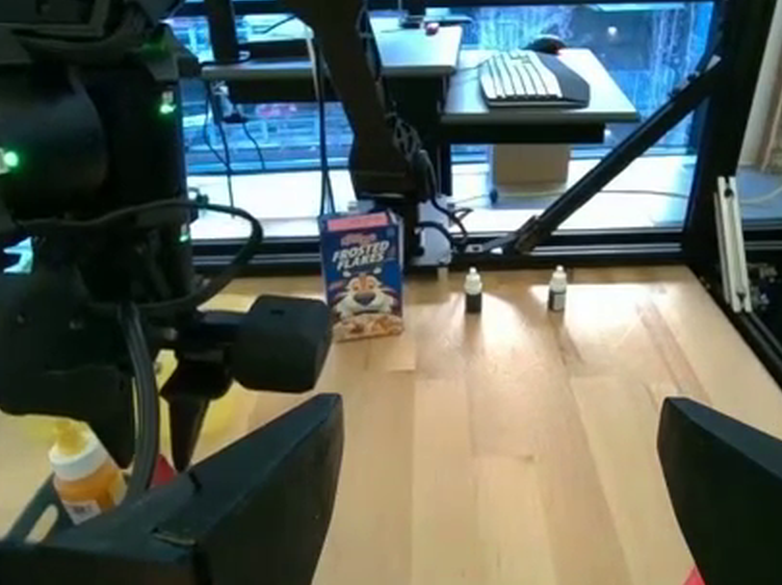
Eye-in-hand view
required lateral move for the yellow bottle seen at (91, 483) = left
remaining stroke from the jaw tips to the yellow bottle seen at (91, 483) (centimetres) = 21.7
